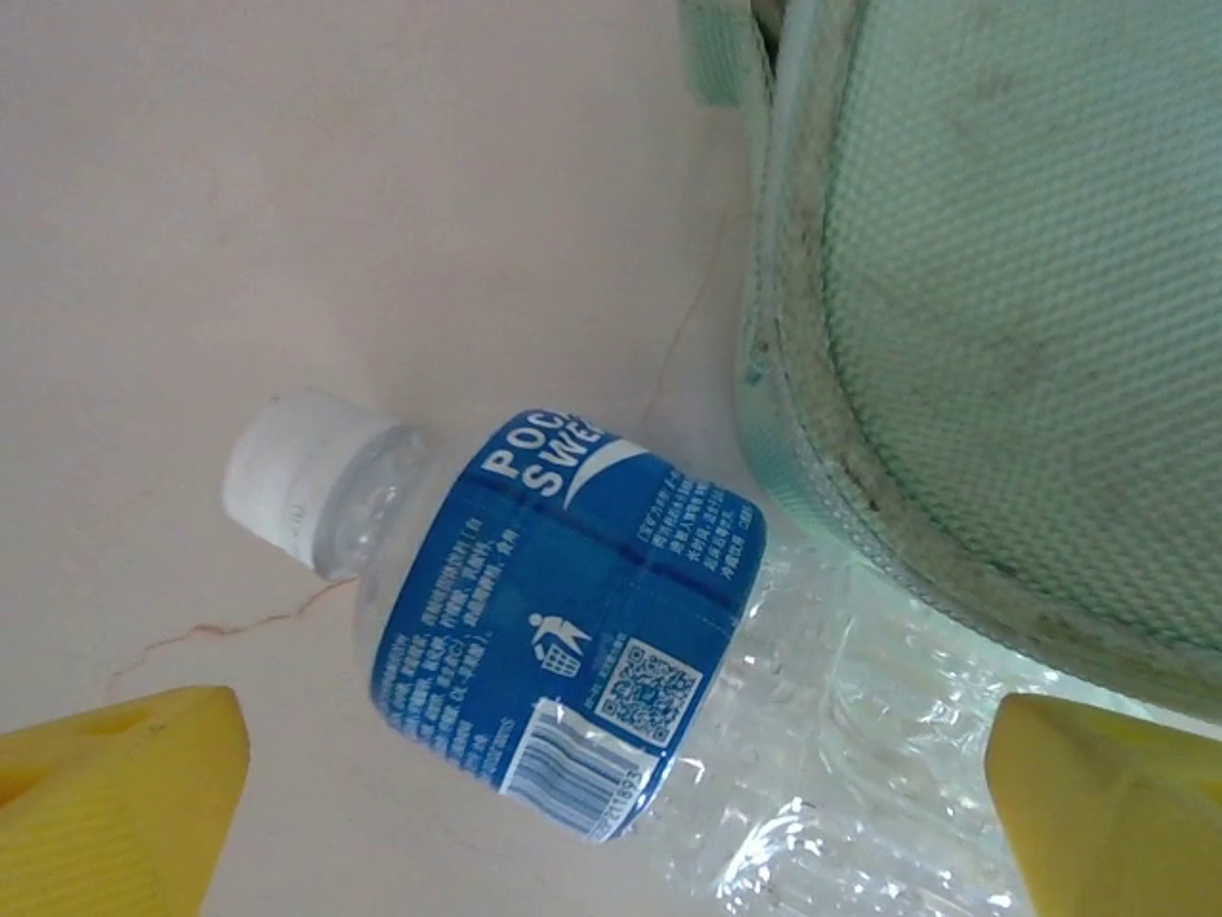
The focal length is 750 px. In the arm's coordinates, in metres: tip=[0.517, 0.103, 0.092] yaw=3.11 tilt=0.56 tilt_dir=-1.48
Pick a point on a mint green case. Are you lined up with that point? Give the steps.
Mint green case: at (993, 287)
Going straight down, the gripper lands at: (622, 710)
Error right in the picture ~ 0.039 m
Error up in the picture ~ 0.049 m
Picture right, in the arm's axes = (cos(yaw), sin(yaw)) = (cos(3.11), sin(3.11)) = (-1.000, 0.032)
Picture up, in the arm's axes = (-sin(yaw), cos(yaw)) = (-0.032, -1.000)
Move = error right * picture right + error up * picture up = 0.039 * (-1.000, 0.032) + 0.049 * (-0.032, -1.000) = (-0.041, -0.048) m
Goal = tip + move = (0.517, 0.103) + (-0.041, -0.048) = (0.476, 0.055) m
Distance to move = sqrt((-0.041)**2 + (-0.048)**2) = 0.063 m
Lined up (within 0.02 m)? 0.063 >= 0.02, so no
